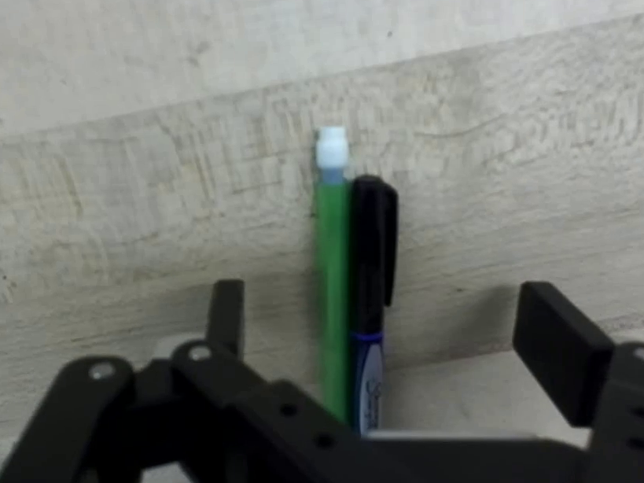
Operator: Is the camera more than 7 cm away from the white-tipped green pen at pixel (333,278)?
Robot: Yes
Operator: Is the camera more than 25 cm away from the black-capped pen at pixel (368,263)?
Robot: No
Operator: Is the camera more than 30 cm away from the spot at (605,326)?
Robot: No
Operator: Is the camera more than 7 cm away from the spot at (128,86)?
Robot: Yes
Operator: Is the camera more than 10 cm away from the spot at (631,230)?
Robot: Yes
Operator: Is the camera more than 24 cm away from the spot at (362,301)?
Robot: No
